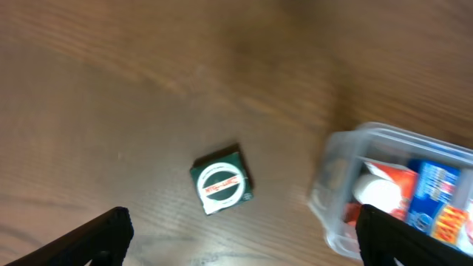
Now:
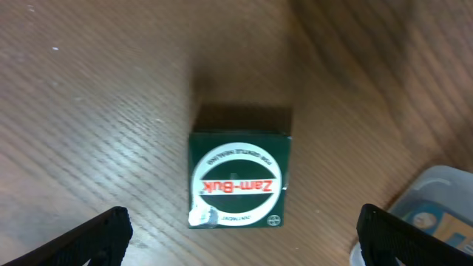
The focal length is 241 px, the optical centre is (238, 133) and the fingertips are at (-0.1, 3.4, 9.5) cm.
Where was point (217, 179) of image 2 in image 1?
[210, 185]
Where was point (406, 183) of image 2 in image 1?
[320, 150]
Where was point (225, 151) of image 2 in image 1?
[208, 171]
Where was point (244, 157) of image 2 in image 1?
[217, 170]
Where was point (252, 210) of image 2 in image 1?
[233, 195]
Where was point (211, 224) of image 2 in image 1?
[216, 210]
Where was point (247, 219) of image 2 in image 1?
[233, 200]
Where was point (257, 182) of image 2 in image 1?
[230, 180]
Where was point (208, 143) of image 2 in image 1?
[199, 170]
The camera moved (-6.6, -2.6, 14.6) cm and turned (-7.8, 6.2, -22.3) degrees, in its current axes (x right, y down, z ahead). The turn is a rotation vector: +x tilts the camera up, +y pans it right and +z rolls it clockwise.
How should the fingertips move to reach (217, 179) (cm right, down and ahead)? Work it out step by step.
In image 1: (210, 185)
Lens distortion: small
Corrected for the turn = (210, 185) rotated by (7.8, -6.2, 22.3) degrees = (173, 133)
Shift in y = 133 - 179 = -46 px
Pixels from centre = 133 - 133 = 0 px
Depth = (focal length * move down - pixels from centre * move ahead) / shift = (241 * (-2.6) - 0 * 14.6) / (-46) = (-626.6 - 0) / (-46) = -626.6 / (-46) = 13.6 cm
Right of the camera = (x - centre x) * depth / focal length = (217 - 238) * 13.6 / 241 = -1.2 cm
Down from the camera = (y - centre y) * depth / focal length = (179 - 133) * 13.6 / 241 = 2.6 cm
From the fingertips = (right, down, depth) - fingertips = (-1.2, 2.6, 13.6) - (-0.1, 3.4, 9.5) = (-1.1, -0.8, 4.1) cm
If I closed now, would that point be between the fingertips? no
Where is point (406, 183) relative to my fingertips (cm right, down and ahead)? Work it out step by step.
In image 1: (320, 150)
Lens distortion: small
Corrected for the turn = (320, 150) rotated by (7.8, -6.2, 22.3) degrees = (286, 142)
Shift in x = 286 - 406 = -120 px
Pixels from centre = 286 - 238 = 48 px
Depth = (focal length * move right - pixels from centre * move ahead) / shift = (241 * (-6.6) - 48 * 14.6) / (-120) = (-1590.6 - 700.8) / (-120) = -2291.4 / (-120) = 19.1 cm
Right of the camera ~ 13.6 cm
Down from the camera ~ 4.0 cm
From the fingertips = (right, down, depth) - fingertips = (13.6, 4.0, 19.1) - (-0.1, 3.4, 9.5) = (13.7, 0.6, 9.6) cm
If I closed now, would that point be between the fingertips? no
